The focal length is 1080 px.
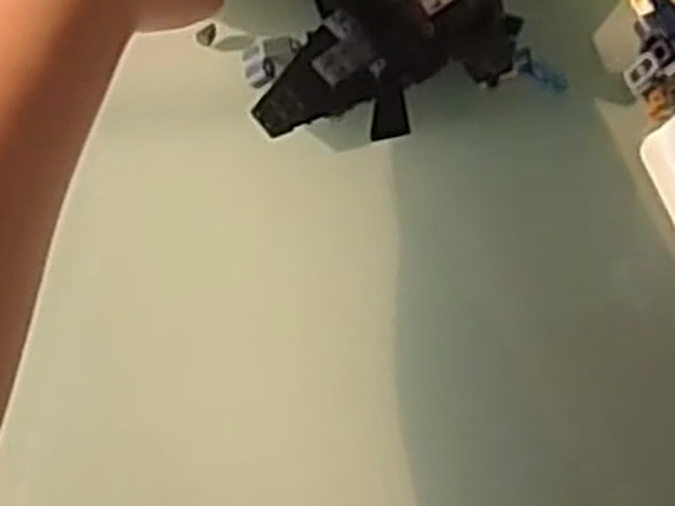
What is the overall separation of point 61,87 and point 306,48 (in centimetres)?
14.9

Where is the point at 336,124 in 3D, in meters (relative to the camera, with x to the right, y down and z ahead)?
(-0.001, -0.053, 0.443)

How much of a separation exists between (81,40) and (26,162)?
0.048 meters

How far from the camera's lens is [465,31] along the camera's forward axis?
0.428 m

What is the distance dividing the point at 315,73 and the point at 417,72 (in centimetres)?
4.2

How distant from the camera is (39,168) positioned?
0.998 ft

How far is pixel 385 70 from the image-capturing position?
42.3cm

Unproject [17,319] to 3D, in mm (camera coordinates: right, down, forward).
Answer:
(-87, 18, 291)

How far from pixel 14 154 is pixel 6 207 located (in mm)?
16

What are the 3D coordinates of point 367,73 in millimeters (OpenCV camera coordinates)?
(12, -71, 425)

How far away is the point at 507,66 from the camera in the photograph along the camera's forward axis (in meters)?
0.429

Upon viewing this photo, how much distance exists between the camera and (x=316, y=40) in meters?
0.444

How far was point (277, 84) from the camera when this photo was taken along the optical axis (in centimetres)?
43.4

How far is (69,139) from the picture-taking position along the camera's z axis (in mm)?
320

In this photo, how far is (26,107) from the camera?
0.299m

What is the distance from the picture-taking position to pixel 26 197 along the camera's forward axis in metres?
0.298

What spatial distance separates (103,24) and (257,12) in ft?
0.447
